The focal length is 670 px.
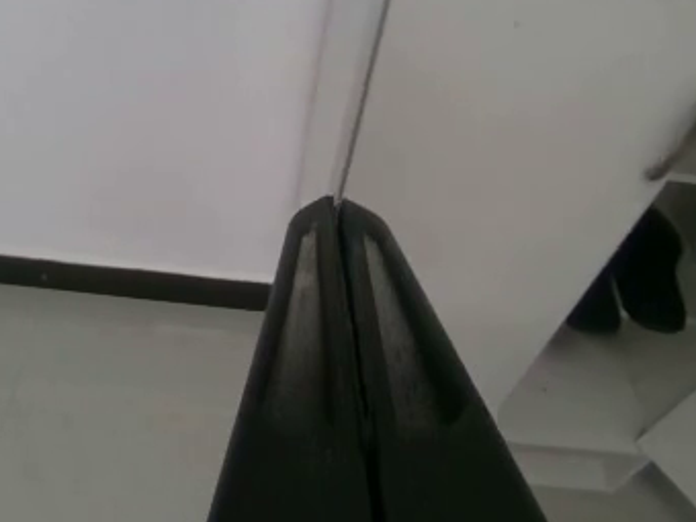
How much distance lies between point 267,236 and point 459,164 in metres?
0.436

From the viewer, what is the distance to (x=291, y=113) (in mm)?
694

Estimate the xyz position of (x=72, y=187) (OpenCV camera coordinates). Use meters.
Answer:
(-0.324, -0.087, 0.763)

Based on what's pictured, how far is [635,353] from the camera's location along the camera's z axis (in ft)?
2.732

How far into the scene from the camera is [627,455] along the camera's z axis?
825 millimetres

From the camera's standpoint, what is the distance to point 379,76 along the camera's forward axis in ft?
1.230

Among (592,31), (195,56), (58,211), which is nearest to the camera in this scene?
(592,31)

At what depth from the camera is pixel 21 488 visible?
736mm

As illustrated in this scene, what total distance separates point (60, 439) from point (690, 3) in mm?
749

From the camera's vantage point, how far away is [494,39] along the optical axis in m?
0.363

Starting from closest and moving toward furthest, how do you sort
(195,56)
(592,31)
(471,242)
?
(592,31), (471,242), (195,56)

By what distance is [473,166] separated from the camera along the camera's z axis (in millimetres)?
433

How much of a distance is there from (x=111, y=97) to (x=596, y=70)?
0.479 metres

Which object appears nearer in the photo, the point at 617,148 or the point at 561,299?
the point at 617,148

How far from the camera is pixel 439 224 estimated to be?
474 millimetres

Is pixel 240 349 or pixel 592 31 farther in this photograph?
pixel 240 349

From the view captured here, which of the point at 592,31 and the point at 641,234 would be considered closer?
the point at 592,31

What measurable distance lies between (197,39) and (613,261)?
46.7 centimetres

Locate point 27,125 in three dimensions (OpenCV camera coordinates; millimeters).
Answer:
(-345, -146, 693)

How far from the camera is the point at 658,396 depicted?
0.777m

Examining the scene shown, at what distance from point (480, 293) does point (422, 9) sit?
0.254 metres

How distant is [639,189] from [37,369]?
712 millimetres

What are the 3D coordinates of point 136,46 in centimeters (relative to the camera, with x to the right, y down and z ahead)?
(-20.4, -20.7, 62.7)
